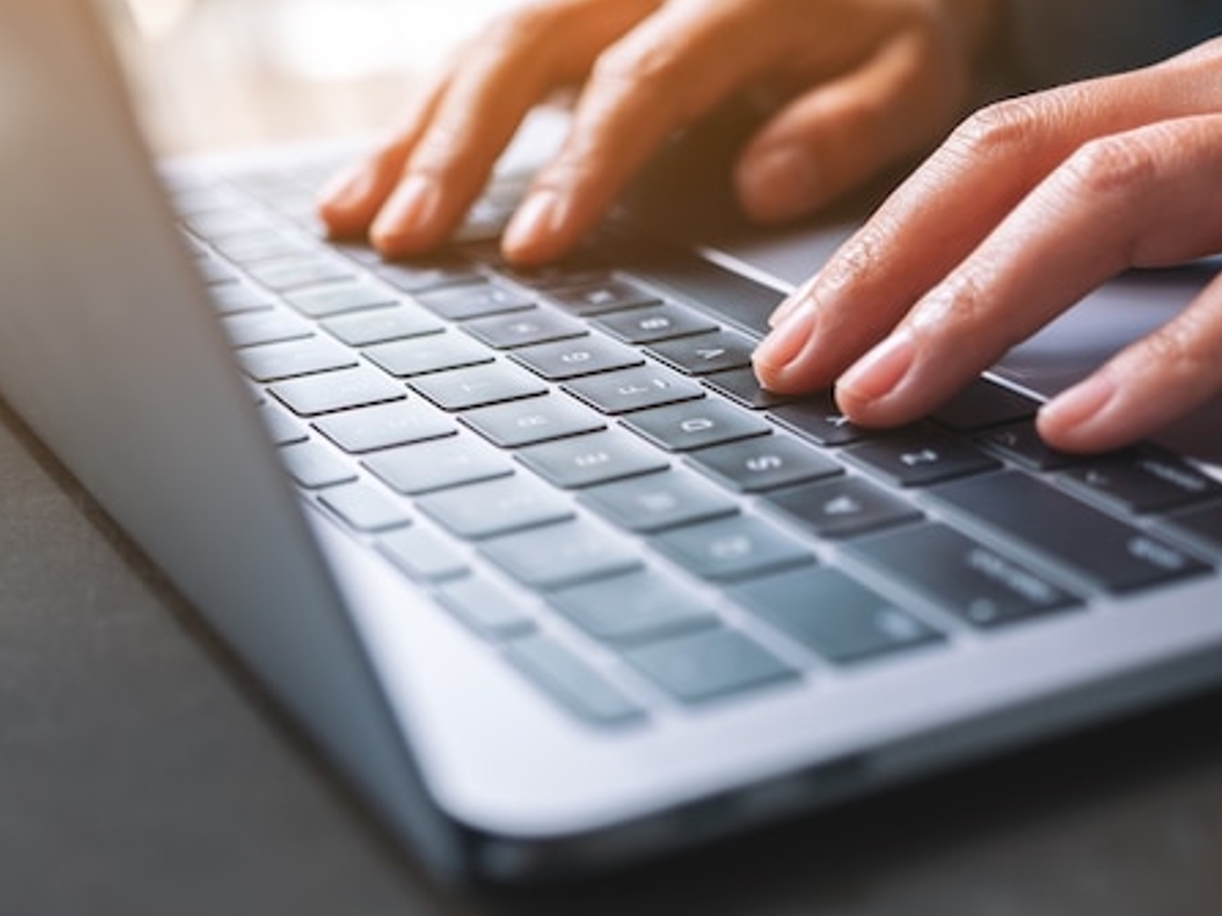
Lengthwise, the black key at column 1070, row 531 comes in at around 4.1 cm.
